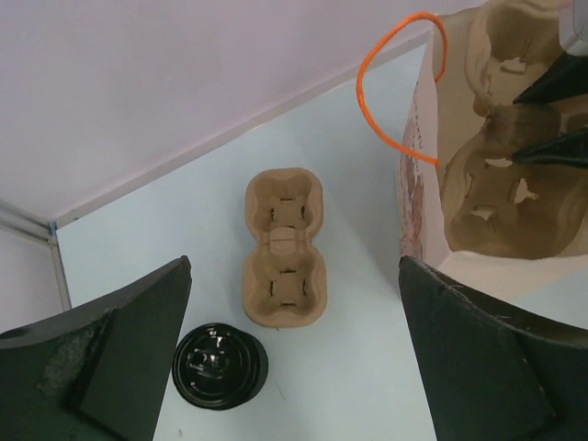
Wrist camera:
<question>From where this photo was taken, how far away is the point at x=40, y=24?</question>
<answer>Roughly 37.5 centimeters.</answer>
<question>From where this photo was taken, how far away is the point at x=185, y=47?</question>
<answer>Roughly 46.8 centimeters.</answer>
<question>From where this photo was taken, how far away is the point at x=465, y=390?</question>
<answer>Roughly 9.2 centimeters.</answer>
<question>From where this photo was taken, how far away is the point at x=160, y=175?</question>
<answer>Roughly 61.2 centimeters.</answer>
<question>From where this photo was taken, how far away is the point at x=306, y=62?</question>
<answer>Roughly 58.4 centimeters.</answer>
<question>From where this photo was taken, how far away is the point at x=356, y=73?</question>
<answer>Roughly 62.7 centimeters.</answer>
